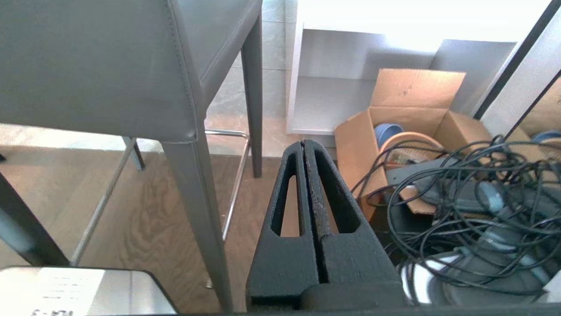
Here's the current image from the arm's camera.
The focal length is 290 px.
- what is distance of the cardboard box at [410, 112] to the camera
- 0.825 m
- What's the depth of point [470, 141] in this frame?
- 0.745 m
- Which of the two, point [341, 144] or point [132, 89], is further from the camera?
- Point [341, 144]
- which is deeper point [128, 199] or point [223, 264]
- Point [128, 199]
